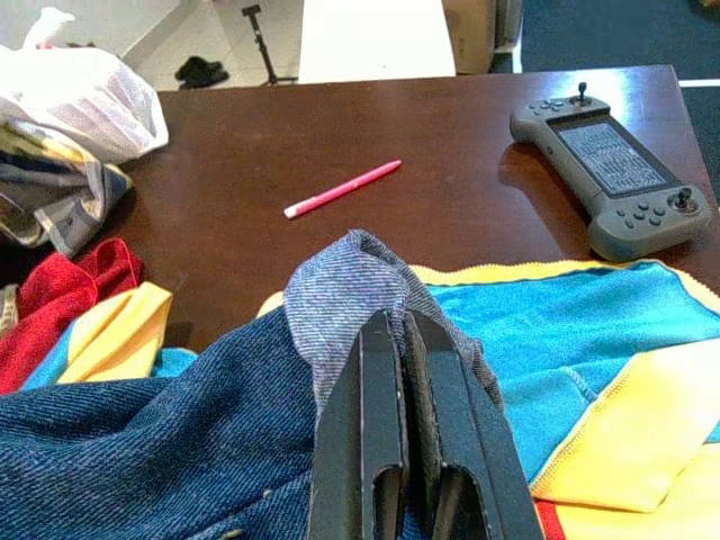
deeper of the grey handheld game console seen at (x=612, y=168) and the jeans seen at (x=354, y=281) = the grey handheld game console
farther one between the point at (x=489, y=236) and the point at (x=604, y=435) = the point at (x=489, y=236)
Euclidean the grey handheld game console seen at (x=612, y=168)–the jeans seen at (x=354, y=281) = 333 millimeters
distance the point at (x=604, y=435) to the point at (x=451, y=475) = 232 millimeters
measured distance the point at (x=622, y=408) to the point at (x=89, y=342) = 365 millimeters
depth of the point at (x=89, y=342) = 342 millimeters
